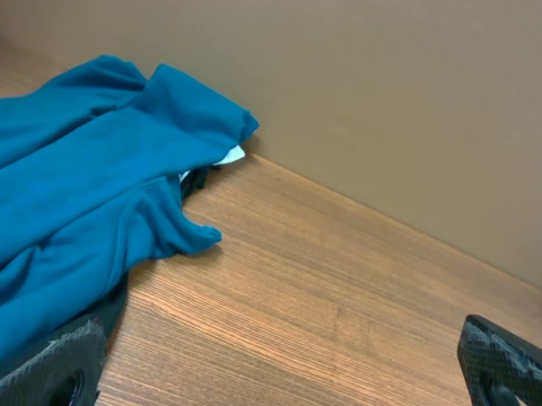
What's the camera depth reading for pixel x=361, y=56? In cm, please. 51.7 cm
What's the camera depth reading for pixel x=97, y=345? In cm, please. 9.4 cm
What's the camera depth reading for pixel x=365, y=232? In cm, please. 54.7 cm
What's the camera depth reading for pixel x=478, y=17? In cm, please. 46.5 cm
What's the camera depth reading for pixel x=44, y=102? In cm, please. 41.8 cm
